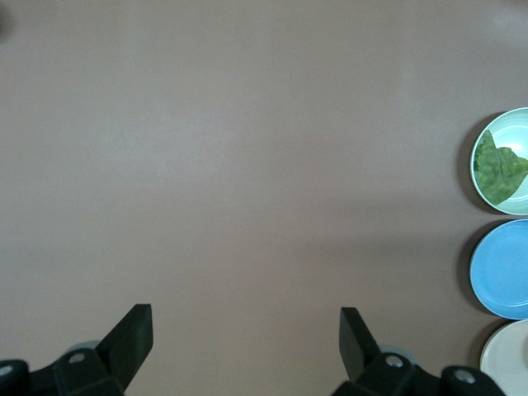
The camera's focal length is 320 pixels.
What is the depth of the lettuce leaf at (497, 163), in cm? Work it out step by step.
Actual size ≈ 9.7 cm
Edge pixels: (479, 188), (510, 148)
Size in the image = sqrt((510 - 479)^2 + (188 - 148)^2) = 51 px
Distance = focal length * actual size / size in the image = 320 * 9.7 / 51 = 60.9 cm
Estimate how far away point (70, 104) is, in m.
0.611
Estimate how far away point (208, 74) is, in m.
0.603
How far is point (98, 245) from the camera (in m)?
0.634
